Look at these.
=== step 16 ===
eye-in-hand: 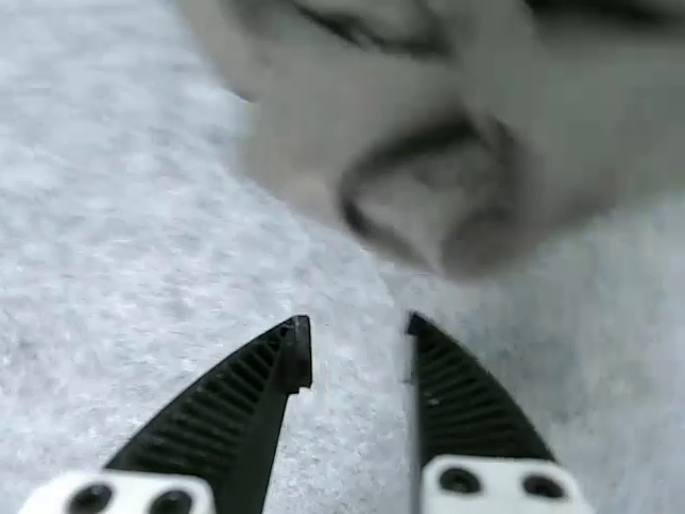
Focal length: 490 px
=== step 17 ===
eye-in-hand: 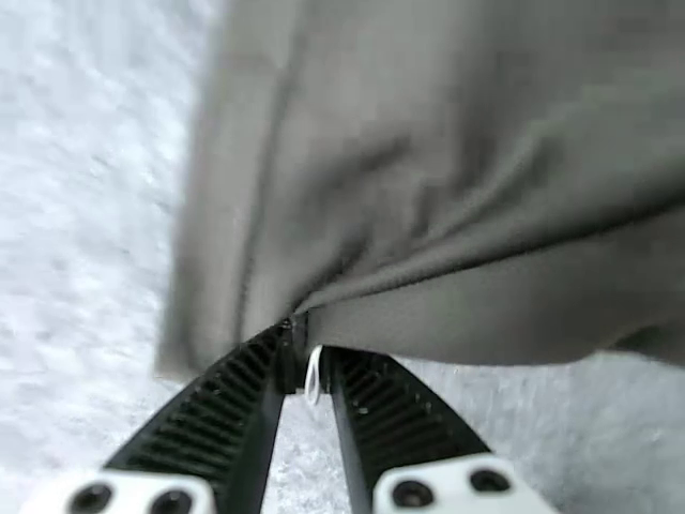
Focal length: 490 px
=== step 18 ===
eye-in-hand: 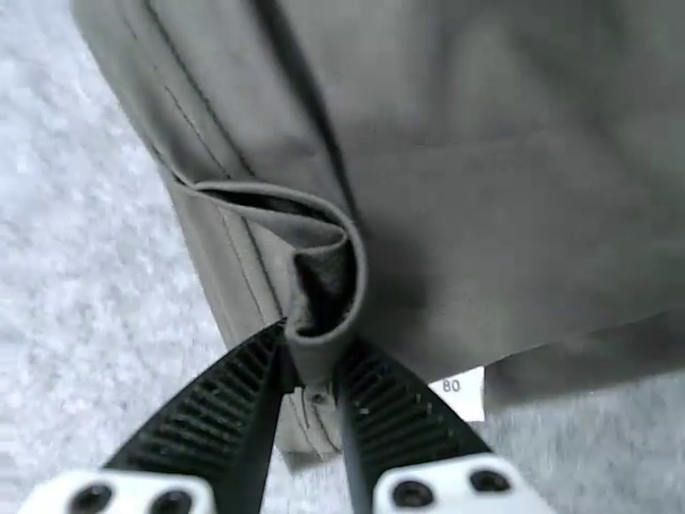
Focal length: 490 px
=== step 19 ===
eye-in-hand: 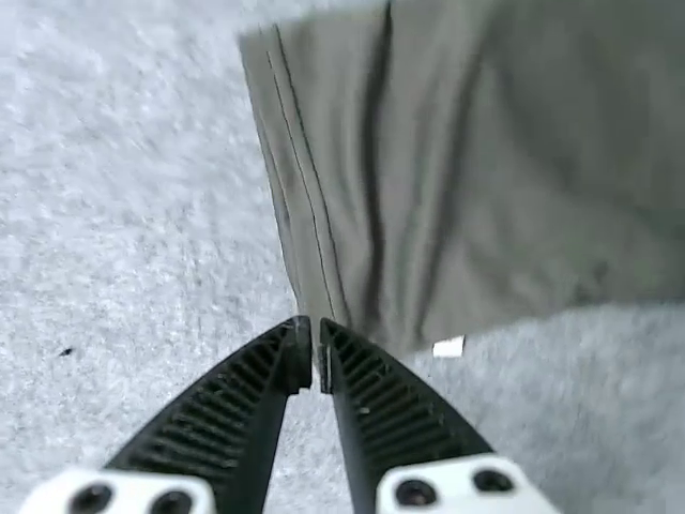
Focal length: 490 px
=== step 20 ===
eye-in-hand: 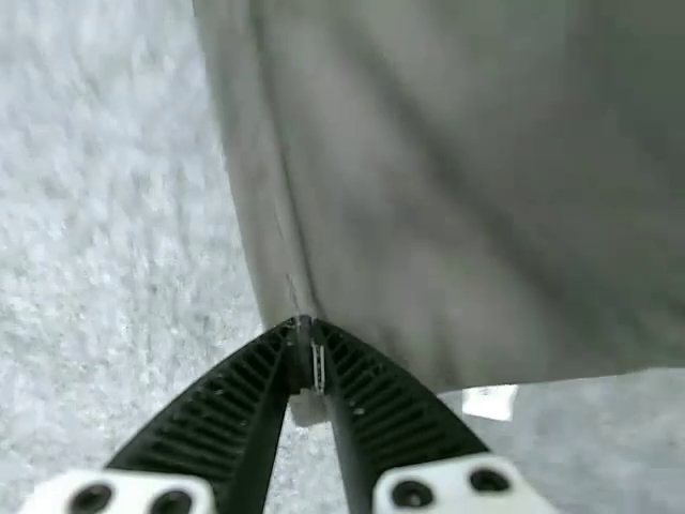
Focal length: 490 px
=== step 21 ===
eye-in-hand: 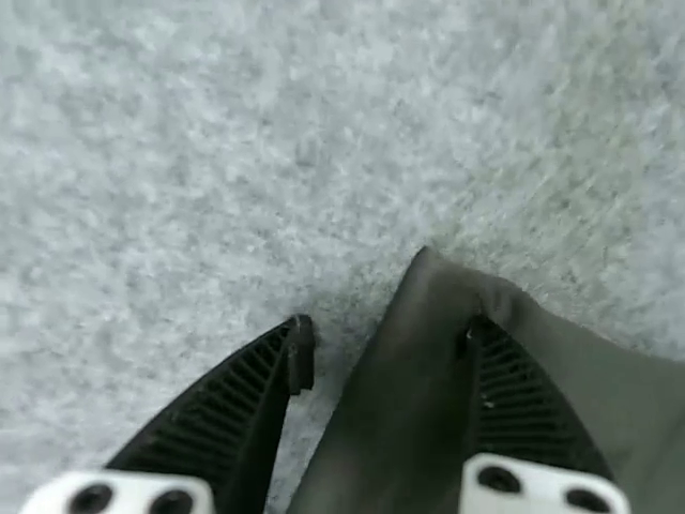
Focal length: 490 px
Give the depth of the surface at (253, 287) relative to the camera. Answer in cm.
11.0 cm.
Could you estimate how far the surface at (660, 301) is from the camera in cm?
12.3 cm.
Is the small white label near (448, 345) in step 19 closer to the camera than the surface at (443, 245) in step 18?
No.
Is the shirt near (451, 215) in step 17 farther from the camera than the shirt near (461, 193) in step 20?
No.
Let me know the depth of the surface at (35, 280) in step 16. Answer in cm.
21.5 cm.
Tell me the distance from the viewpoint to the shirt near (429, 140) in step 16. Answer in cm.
19.5 cm.
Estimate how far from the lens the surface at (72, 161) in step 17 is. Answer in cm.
11.8 cm.
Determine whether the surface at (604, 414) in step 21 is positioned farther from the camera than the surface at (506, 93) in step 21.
Yes.
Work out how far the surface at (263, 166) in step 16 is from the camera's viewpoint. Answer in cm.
20.0 cm.
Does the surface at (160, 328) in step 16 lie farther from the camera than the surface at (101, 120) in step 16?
Yes.
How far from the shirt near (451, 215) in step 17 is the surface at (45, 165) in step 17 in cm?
9.8 cm.
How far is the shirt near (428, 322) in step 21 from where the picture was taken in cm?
12.0 cm.
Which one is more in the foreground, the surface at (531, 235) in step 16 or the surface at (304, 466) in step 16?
The surface at (531, 235) in step 16.
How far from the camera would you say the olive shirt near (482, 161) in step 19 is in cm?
22.7 cm.
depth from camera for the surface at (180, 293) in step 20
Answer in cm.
16.4 cm.
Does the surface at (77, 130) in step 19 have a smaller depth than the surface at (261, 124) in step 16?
No.
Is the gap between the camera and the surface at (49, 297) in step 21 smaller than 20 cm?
Yes.
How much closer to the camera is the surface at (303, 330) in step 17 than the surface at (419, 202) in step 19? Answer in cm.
11.2 cm.
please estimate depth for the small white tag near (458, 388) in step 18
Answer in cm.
15.8 cm.
